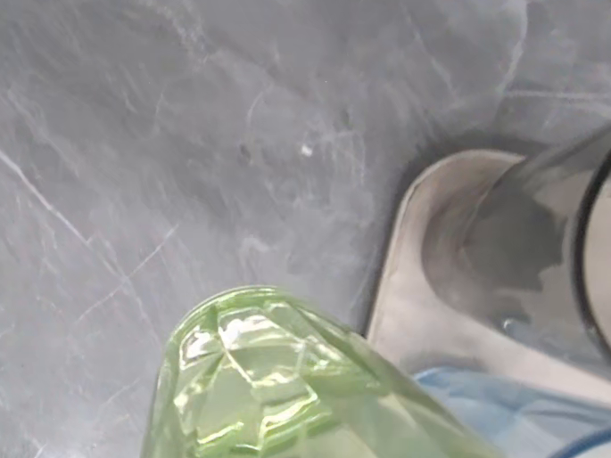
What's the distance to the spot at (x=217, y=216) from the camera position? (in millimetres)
roughly 312 millimetres
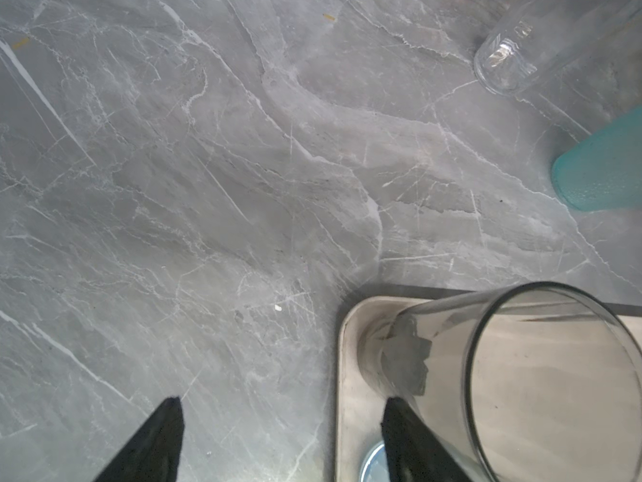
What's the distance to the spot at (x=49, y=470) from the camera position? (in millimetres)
roughly 195 millimetres
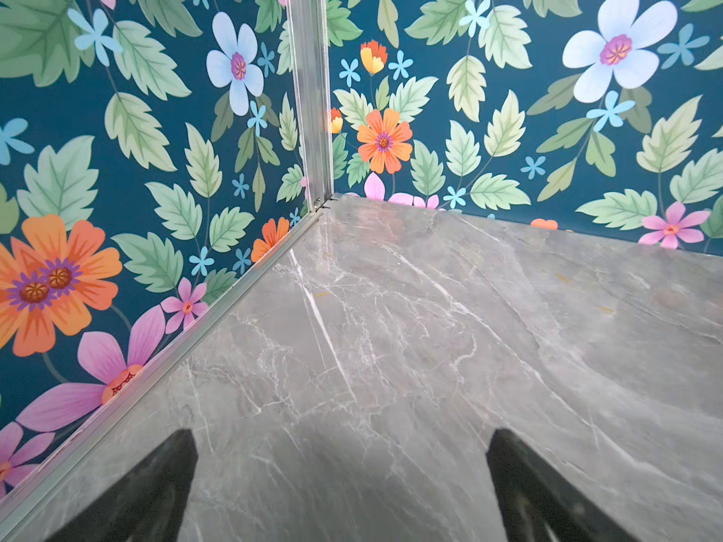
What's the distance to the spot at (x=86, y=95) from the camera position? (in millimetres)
roughly 215 millimetres
